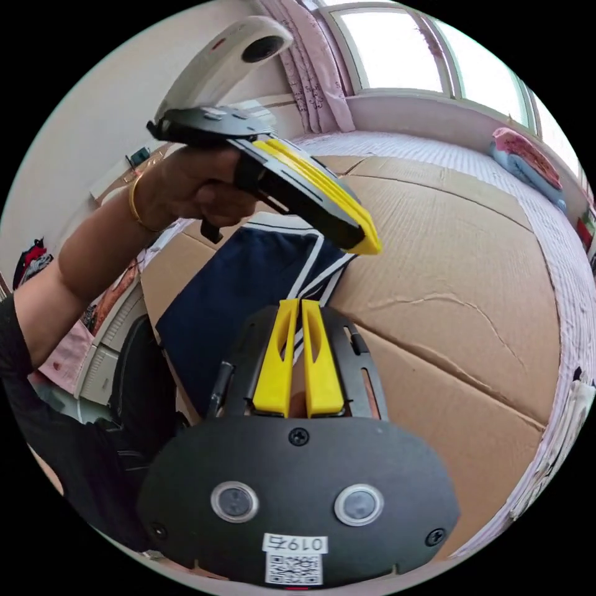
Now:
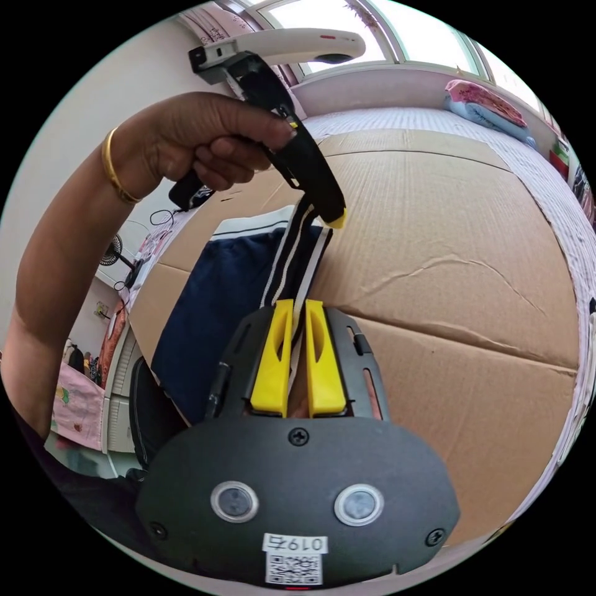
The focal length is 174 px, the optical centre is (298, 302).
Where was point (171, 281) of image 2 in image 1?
[194, 253]
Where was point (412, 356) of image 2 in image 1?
[396, 368]
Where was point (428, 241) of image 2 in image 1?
[434, 277]
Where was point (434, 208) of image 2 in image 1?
[448, 250]
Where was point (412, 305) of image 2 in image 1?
[406, 327]
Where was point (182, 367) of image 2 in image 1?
[190, 333]
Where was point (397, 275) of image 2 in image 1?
[400, 300]
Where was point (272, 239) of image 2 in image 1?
[304, 242]
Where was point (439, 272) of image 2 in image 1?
[436, 306]
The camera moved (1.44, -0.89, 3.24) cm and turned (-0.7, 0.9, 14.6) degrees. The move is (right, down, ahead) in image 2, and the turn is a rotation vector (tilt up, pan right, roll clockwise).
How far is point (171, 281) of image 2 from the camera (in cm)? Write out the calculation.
In image 1: (194, 253)
Lens distortion: too large to triangulate
Estimated depth ≈ 44.1 cm
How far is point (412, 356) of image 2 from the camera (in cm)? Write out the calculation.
In image 1: (396, 368)
Lens distortion: too large to triangulate
Estimated depth ≈ 14.6 cm
